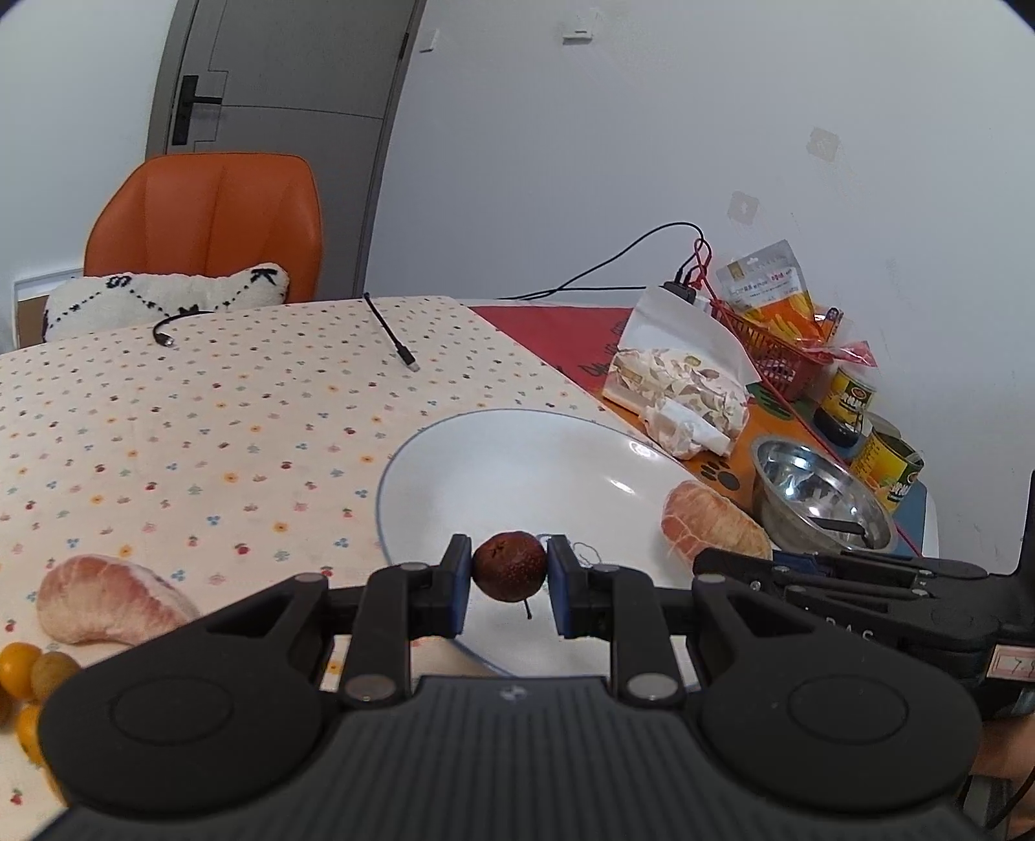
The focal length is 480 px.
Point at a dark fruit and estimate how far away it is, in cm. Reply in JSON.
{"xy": [508, 570], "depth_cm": 13.8}
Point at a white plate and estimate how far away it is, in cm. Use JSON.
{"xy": [479, 474], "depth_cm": 28.1}
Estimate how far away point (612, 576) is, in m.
0.103
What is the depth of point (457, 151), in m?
1.239
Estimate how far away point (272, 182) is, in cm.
68.9
